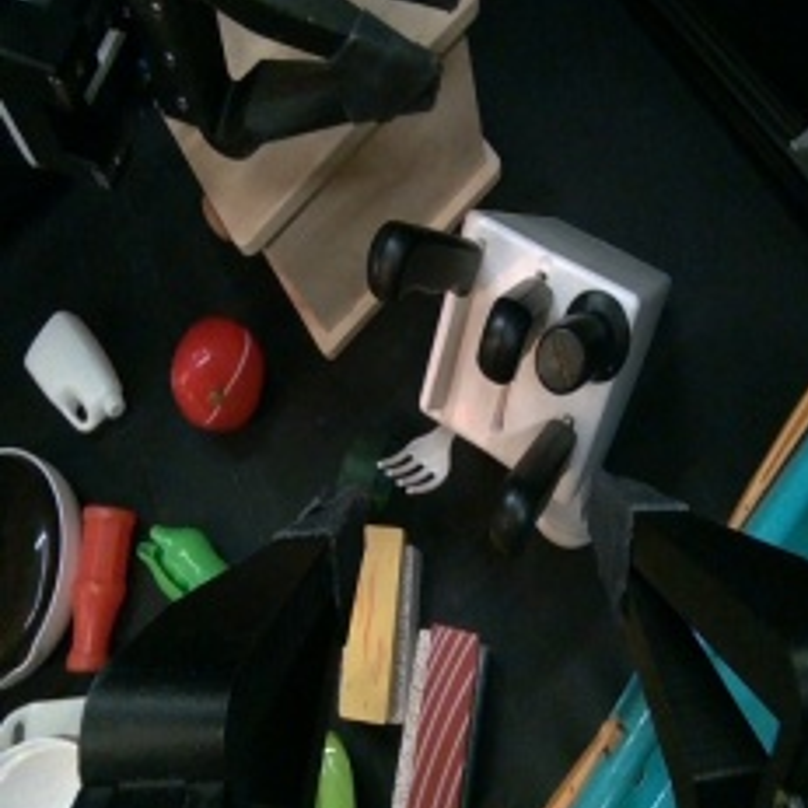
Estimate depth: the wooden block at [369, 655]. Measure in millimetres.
276 mm

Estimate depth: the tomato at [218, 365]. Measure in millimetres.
319 mm

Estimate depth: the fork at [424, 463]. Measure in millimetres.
304 mm

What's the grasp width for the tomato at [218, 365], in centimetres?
5.1 cm

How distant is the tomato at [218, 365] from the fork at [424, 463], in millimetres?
129 mm

